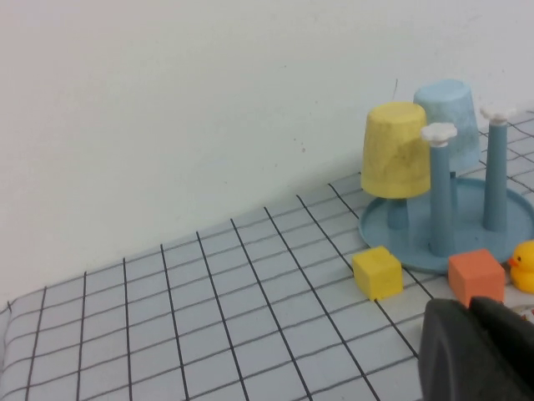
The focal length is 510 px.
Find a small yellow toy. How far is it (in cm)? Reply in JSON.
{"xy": [521, 261], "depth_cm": 44.9}
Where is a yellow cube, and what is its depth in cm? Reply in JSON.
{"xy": [377, 269], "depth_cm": 47.3}
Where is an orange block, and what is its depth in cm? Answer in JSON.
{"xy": [476, 273], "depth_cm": 44.5}
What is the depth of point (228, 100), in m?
0.60
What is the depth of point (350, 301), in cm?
49.3
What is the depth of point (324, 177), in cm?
70.3
